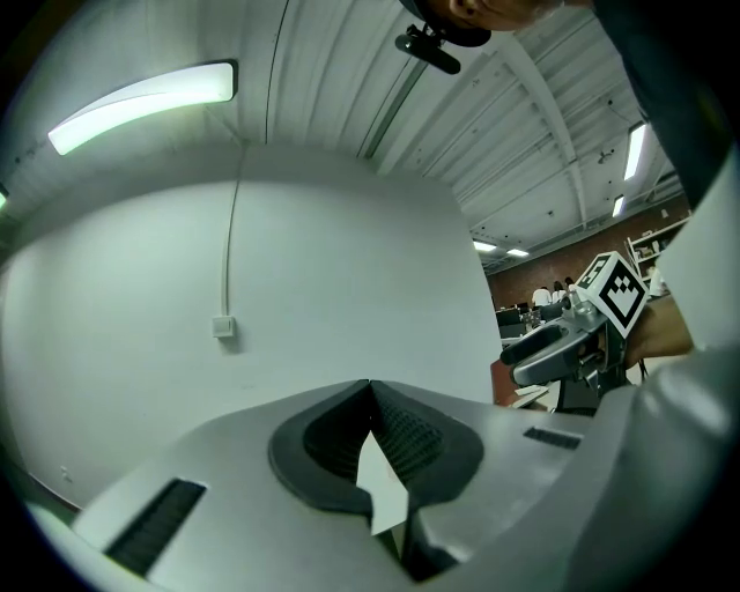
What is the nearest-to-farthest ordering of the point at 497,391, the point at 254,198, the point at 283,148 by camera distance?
the point at 254,198 → the point at 283,148 → the point at 497,391

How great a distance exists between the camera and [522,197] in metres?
1.87

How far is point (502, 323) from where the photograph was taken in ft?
9.16

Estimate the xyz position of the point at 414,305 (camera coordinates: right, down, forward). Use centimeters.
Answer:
(27.3, 6.3, 104.4)

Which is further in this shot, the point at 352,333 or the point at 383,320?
the point at 383,320

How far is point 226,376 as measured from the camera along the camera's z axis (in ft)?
1.87

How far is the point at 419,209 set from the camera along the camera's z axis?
1.30m

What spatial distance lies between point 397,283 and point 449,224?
2.902 ft

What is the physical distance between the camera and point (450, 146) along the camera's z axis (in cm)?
117.9

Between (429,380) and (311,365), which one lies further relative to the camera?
(429,380)

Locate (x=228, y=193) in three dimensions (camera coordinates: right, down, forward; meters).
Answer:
(-0.793, -0.573, 0.739)

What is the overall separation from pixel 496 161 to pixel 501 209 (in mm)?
1126

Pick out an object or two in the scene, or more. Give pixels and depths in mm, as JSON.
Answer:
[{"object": "bare wall", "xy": [348, 290], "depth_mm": 897}]

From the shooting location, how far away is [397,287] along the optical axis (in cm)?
102.6

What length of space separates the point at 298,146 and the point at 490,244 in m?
2.91

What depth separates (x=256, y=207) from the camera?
2.601ft

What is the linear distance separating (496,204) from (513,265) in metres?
3.27

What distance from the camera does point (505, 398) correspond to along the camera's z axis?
1.18 m
